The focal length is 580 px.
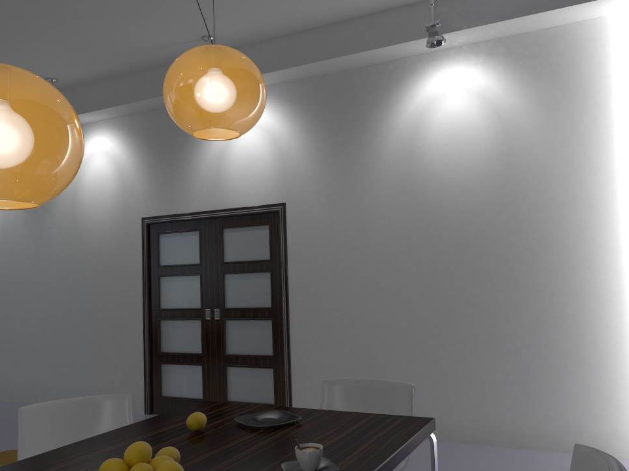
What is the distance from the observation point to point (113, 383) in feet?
20.5

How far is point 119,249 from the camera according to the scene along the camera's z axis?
248 inches

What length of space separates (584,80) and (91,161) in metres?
5.07

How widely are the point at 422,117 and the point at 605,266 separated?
1.83 m

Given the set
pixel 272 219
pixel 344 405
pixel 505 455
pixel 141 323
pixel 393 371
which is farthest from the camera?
pixel 141 323

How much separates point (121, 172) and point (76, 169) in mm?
5303

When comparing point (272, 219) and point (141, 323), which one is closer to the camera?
point (272, 219)

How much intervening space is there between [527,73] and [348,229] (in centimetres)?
191

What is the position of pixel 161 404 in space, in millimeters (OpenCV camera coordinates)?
(-1580, 1739, 5973)

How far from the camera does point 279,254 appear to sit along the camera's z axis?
5.43m

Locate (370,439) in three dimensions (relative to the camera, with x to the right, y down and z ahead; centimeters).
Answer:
(19, 70, 198)

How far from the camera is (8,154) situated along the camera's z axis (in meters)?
1.15

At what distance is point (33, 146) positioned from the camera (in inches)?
46.3

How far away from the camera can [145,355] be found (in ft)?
19.9

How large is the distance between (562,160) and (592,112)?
400 millimetres

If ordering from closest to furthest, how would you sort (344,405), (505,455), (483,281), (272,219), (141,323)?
1. (344,405)
2. (505,455)
3. (483,281)
4. (272,219)
5. (141,323)

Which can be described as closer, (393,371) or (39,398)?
(393,371)

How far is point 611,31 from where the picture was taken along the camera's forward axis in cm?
424

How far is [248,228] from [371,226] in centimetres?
129

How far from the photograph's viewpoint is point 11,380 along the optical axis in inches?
275

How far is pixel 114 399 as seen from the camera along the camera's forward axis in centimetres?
287

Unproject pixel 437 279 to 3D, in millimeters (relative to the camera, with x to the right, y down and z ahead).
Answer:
(1002, 363, 4729)

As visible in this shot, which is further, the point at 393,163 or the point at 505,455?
the point at 393,163
